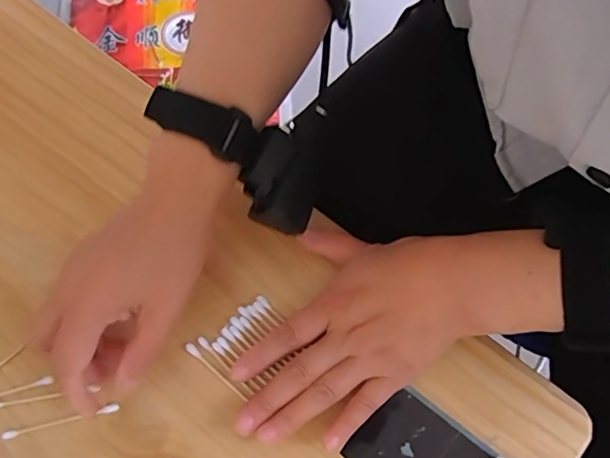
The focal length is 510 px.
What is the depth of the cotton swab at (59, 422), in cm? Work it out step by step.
Opposite edges: (0, 437), (119, 407)
Physical span ≈ 7.7 cm
Apparent span = √((119 - 0)² + (437 - 407)²) = 123 px
Distance from the camera = focal length × physical span / apparent span = 510 × 7.7 / 123 = 31.9 cm
